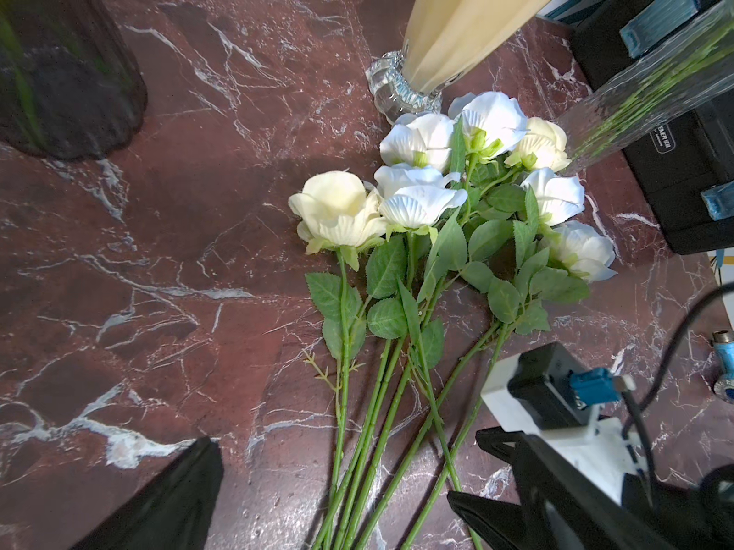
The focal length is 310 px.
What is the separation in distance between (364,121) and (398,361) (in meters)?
0.239

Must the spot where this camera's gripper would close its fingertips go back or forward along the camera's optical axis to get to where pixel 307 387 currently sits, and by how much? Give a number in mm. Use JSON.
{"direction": "forward", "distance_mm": 163}

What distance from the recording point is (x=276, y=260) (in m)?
0.269

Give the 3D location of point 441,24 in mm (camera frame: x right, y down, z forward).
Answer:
(61, -191, 249)

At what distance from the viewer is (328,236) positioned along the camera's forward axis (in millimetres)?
253

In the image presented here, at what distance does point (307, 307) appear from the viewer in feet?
0.891

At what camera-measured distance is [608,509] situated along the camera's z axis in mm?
65

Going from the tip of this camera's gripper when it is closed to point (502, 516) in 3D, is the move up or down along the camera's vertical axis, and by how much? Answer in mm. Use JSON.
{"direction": "down", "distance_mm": 91}

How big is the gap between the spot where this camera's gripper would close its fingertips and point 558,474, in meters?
0.051

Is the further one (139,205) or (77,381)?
(139,205)

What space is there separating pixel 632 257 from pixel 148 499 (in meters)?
0.622

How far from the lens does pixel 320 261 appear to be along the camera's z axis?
0.933 feet

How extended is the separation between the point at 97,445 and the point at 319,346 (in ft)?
0.515

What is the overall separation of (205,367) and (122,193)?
13.9 cm

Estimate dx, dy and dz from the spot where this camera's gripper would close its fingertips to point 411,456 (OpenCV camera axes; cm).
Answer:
(3.9, 10.1, 17.9)

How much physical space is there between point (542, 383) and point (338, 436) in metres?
0.164

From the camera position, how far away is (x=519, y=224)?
31.3 centimetres

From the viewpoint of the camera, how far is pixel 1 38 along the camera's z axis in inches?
5.97

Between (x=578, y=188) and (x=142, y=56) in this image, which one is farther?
(x=578, y=188)

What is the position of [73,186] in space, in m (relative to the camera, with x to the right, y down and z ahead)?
(-0.212, -0.060, 0.223)

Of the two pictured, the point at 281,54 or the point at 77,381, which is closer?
the point at 77,381

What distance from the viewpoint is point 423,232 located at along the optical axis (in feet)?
0.866

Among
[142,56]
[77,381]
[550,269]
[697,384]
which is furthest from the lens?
[697,384]

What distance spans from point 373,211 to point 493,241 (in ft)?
0.495

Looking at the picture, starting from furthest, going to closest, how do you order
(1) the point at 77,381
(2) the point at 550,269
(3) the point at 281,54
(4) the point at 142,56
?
(2) the point at 550,269 > (3) the point at 281,54 > (4) the point at 142,56 > (1) the point at 77,381

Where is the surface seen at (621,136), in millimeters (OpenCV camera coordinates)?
(307, -157, 371)

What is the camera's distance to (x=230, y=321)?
0.805 feet
